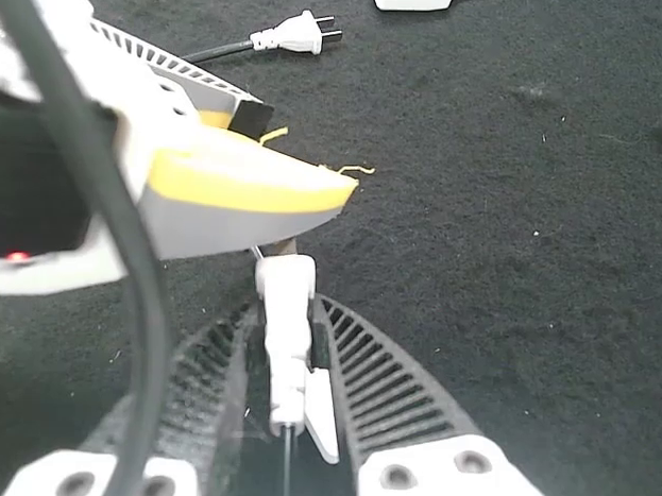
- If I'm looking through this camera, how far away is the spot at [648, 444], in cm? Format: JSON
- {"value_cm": 17.9}
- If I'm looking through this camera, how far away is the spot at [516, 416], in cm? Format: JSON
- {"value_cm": 18.2}
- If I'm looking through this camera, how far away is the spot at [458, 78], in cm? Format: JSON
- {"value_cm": 27.5}
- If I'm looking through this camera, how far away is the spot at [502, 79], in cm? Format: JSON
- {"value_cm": 27.6}
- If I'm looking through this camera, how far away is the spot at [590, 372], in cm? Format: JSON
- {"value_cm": 19.2}
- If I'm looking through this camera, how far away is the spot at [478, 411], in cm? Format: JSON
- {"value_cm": 18.2}
